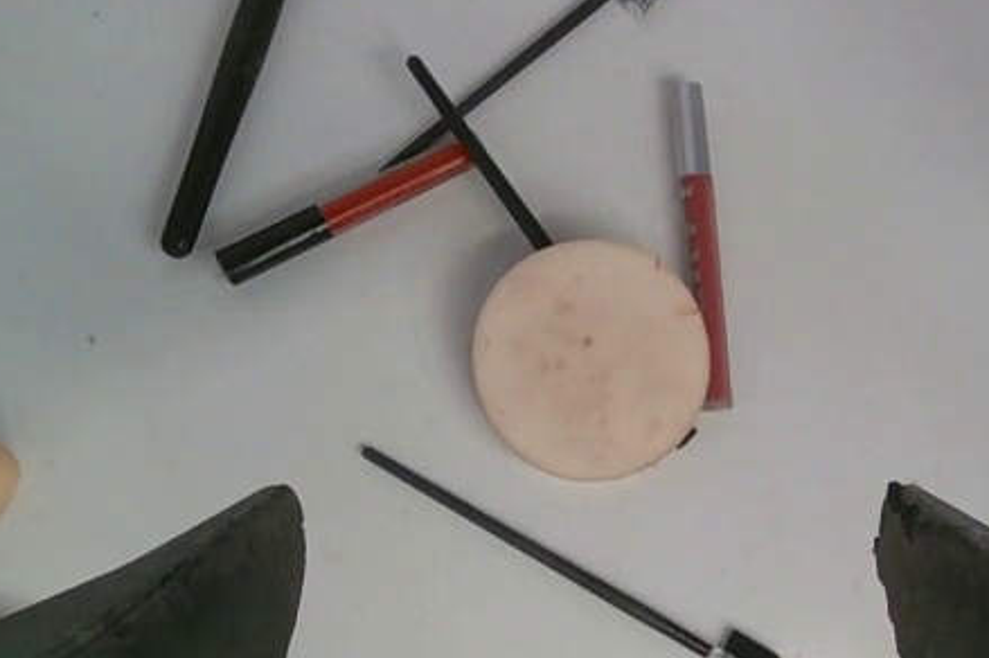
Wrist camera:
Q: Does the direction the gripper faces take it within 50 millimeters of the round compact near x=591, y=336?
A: No.
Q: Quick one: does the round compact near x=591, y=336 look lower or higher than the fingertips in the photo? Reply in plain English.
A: In the photo, the round compact near x=591, y=336 appears higher than the fingertips.
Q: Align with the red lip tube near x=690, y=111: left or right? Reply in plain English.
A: The answer is right.
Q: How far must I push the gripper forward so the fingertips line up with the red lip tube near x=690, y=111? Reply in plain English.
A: About 254 millimeters.
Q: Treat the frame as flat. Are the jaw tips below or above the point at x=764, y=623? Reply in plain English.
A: In the frame, the jaw tips are above the point at x=764, y=623.
